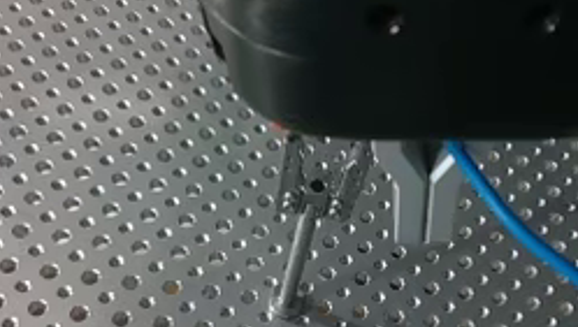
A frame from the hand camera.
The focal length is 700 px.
- Straight-line distance, the surface at (532, 318) to the upright post at pixel (298, 249)? Measure in cm. No need to be exact.
- roughly 16 centimetres
